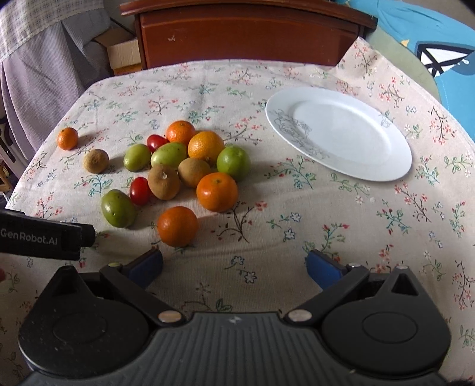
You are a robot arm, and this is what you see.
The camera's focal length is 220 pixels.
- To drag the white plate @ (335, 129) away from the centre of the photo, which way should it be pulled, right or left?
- Right
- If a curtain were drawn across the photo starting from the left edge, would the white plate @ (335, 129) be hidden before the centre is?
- No
